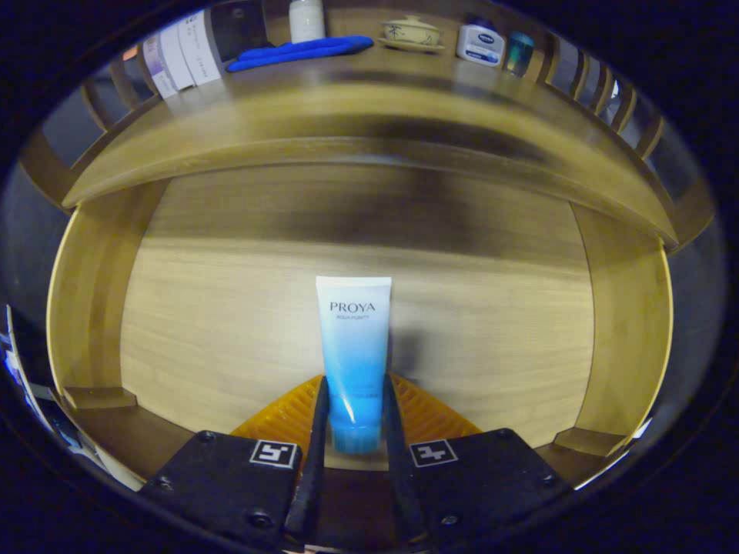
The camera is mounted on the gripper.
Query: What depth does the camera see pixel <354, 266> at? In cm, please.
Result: 18.0
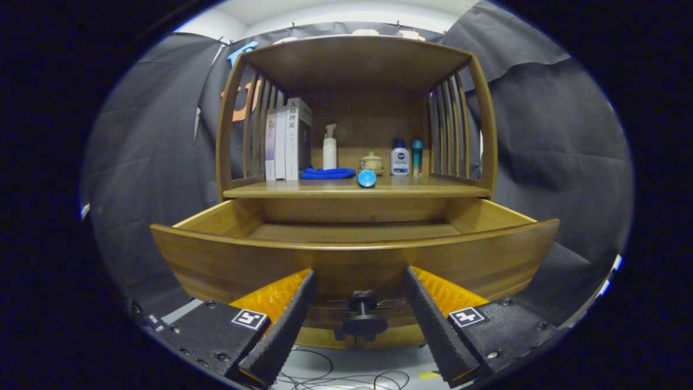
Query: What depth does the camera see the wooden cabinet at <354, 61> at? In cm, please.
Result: 37.0
